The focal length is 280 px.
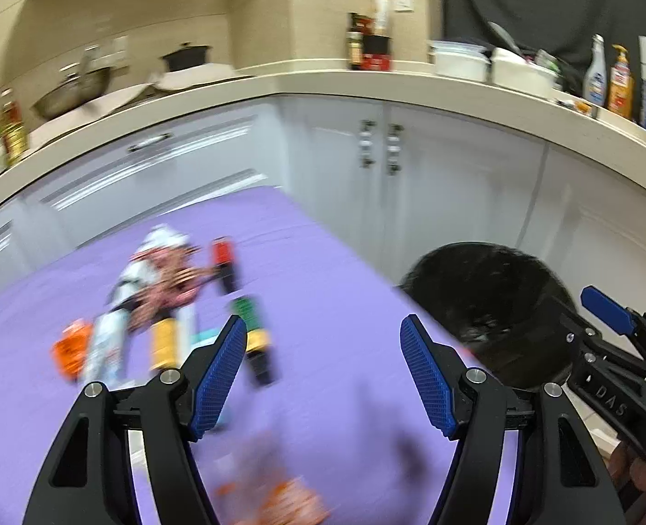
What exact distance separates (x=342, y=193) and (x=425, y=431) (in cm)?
68.9

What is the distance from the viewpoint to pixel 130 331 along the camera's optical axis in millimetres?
216

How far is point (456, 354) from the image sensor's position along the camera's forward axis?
0.09m

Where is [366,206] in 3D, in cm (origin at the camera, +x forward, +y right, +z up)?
(72.5, 11.4, 14.4)

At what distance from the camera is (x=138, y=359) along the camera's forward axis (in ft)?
0.64

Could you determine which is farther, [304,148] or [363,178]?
[304,148]

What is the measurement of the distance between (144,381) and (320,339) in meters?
0.15

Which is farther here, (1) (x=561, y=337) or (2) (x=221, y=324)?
(1) (x=561, y=337)

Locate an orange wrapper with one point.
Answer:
(278, 509)

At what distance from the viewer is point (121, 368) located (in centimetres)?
18.4

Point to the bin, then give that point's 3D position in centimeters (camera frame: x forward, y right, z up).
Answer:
[498,302], at (43.2, 31.1, -7.3)

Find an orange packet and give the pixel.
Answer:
(71, 352)

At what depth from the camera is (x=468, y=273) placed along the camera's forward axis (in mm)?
435

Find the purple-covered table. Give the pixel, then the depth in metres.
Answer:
(333, 283), 0.261 metres

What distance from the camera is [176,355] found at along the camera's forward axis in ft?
0.59

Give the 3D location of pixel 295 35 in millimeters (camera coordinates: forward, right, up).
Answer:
(726, -94, 756)

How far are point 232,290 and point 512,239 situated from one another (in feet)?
1.62

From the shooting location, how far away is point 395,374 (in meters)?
0.18

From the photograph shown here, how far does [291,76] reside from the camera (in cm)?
65.1

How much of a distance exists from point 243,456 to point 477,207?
21.35 inches

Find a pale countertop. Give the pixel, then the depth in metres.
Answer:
[462,95], 0.373 metres

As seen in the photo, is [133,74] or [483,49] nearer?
[483,49]
